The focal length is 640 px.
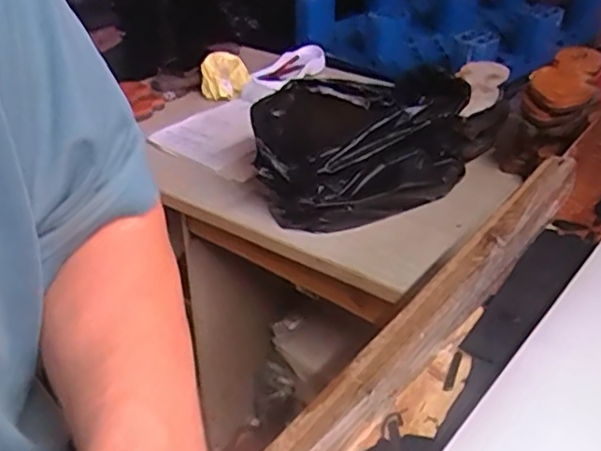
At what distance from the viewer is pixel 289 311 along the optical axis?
4.820ft

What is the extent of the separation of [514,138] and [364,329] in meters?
0.496

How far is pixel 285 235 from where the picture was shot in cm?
97.4

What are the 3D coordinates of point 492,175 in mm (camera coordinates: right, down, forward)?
(353, -92, 1162)

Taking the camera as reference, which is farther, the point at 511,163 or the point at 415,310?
the point at 511,163

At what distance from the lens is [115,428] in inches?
10.08

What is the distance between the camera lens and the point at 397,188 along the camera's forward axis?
98.9 centimetres

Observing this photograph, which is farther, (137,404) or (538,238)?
(538,238)

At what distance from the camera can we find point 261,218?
1.016m

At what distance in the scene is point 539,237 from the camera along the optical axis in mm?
623

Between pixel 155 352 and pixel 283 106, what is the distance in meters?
0.743

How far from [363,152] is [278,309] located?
2.113ft

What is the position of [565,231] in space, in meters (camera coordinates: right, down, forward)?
(0.263, 0.006, 0.620)

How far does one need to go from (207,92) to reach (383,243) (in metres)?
0.648

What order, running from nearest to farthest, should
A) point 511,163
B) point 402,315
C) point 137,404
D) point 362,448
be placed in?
1. point 137,404
2. point 362,448
3. point 402,315
4. point 511,163

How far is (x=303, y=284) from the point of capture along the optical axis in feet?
3.368

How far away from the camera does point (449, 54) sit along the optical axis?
176.1 cm

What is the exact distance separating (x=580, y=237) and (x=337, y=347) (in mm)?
824

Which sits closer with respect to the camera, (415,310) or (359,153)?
(415,310)

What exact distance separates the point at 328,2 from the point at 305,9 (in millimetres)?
73

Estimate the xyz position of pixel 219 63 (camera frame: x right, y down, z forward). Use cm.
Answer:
(-18.1, -36.2, 143.6)

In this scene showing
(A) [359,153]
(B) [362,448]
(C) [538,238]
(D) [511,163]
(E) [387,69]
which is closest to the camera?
(B) [362,448]

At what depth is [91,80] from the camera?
0.328 meters
